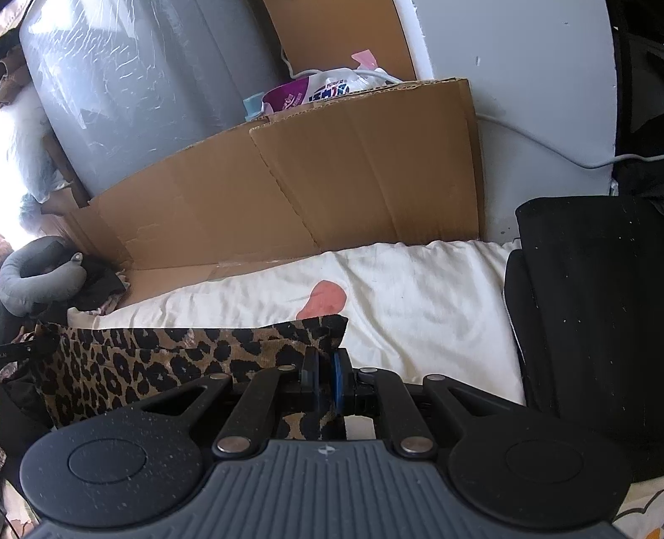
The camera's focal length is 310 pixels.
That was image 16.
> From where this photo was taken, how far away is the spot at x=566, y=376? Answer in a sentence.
That's 0.182 m.
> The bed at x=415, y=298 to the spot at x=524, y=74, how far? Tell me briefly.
About 0.274 m.
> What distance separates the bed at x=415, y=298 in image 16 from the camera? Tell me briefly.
Roughly 0.316 m from the viewpoint.
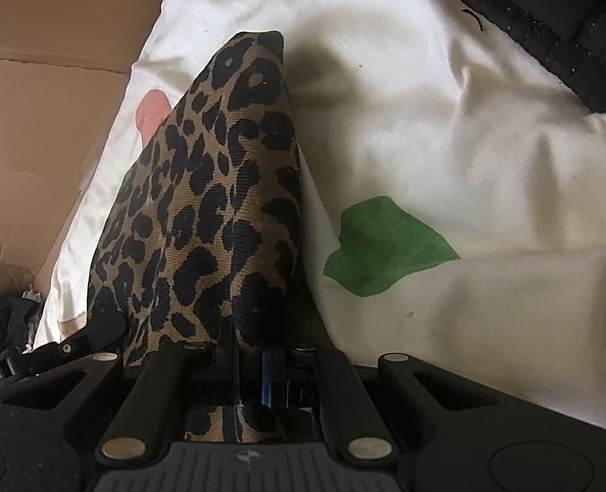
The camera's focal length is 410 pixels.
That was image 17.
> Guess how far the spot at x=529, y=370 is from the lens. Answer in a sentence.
The spot at x=529, y=370 sits about 0.093 m away.
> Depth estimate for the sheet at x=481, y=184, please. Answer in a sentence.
It's roughly 0.115 m from the lens.
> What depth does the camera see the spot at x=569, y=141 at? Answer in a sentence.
Its depth is about 0.096 m.
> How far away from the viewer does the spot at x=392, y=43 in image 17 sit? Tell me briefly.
About 0.143 m.
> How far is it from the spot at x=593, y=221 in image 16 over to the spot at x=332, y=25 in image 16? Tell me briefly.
Best guess: 0.569 m.
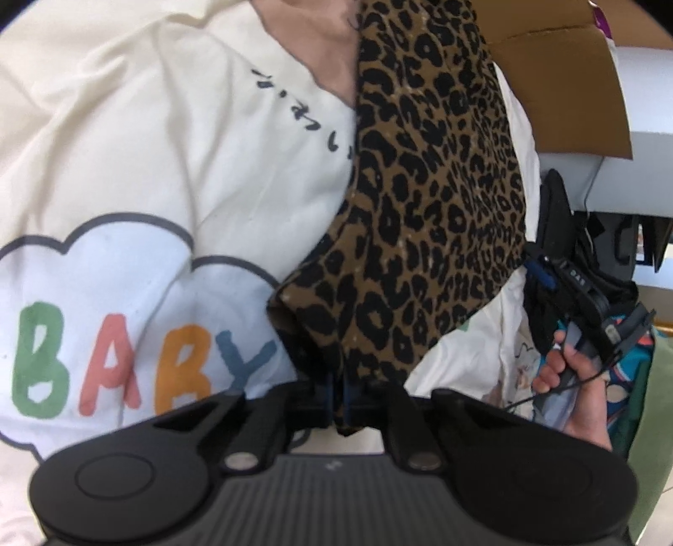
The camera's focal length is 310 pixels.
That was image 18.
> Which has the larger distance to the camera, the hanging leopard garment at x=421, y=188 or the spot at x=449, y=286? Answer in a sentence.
The spot at x=449, y=286 is further.
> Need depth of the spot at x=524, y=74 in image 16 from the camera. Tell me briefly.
Somewhere near 0.232 m.
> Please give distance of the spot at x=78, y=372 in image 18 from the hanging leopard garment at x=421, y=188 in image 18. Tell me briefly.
Just about 0.232 m.
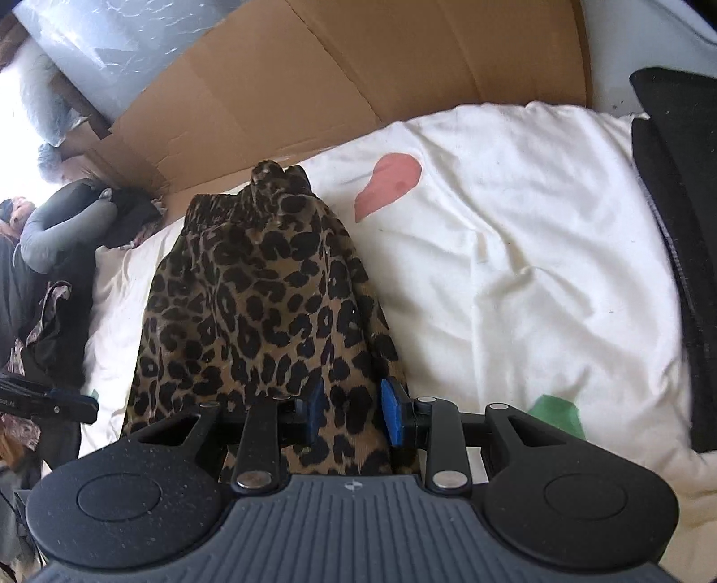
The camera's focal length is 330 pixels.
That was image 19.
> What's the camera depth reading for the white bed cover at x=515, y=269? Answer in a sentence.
It's 0.177 m away.
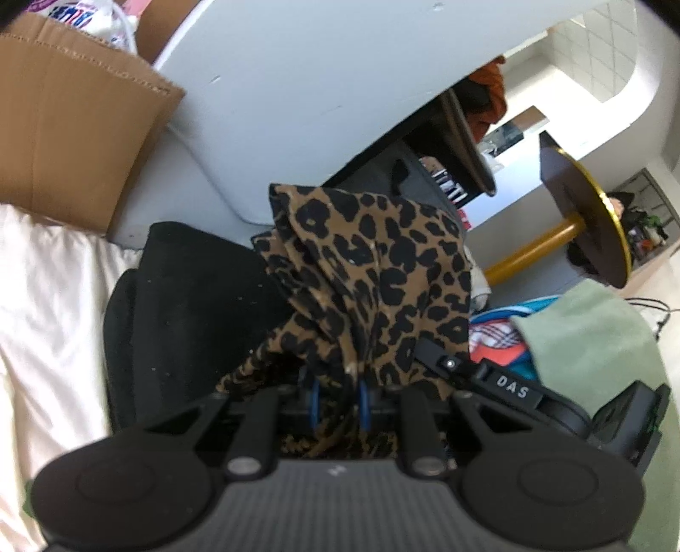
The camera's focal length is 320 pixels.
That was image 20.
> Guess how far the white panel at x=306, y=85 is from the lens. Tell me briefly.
0.241 m from the camera.
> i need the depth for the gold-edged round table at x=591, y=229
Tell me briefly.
Roughly 0.789 m.
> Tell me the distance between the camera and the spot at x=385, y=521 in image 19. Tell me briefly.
0.046 m from the camera.
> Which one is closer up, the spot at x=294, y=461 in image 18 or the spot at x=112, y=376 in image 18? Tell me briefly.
Going with the spot at x=294, y=461 in image 18.
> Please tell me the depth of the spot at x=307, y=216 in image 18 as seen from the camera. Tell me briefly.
Close to 0.159 m.
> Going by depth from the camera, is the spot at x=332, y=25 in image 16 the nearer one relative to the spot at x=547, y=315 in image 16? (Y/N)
N
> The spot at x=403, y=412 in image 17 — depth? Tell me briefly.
Approximately 0.074 m.
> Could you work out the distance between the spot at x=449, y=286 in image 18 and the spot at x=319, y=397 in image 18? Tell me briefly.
0.177 m or so.
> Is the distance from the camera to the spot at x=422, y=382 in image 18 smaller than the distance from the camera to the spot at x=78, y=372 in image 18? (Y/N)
N
